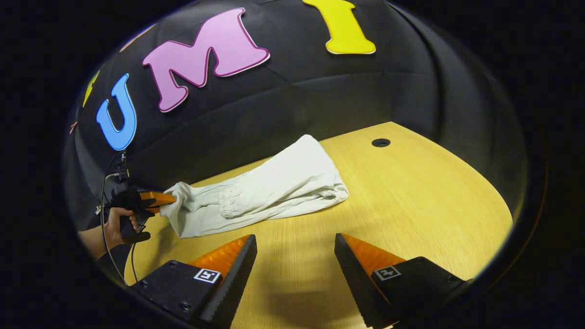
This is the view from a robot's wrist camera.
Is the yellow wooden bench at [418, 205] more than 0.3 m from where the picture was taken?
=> no
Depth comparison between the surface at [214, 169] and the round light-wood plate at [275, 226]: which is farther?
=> not in this picture
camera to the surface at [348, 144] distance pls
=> 0.435 m
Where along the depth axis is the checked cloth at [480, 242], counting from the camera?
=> not found
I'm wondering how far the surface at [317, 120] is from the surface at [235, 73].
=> 0.293 m
